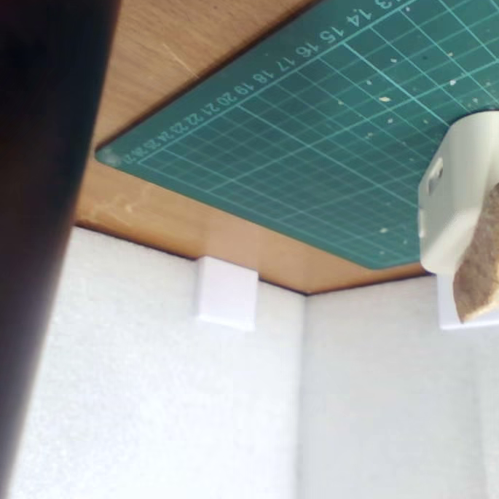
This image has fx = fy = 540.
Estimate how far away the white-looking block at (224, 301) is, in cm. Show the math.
Real size ≈ 6.2 cm
Endpoints: (223, 325), (228, 262)
Size in the image = √((228 − 223)² + (325 − 262)²) = 63 px
Depth = focal length × real size / size in the image = 540 × 6.2 / 63 = 53.1 cm
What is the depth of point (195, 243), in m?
0.488
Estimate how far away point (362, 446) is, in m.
0.530
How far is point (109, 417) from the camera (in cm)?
44.0
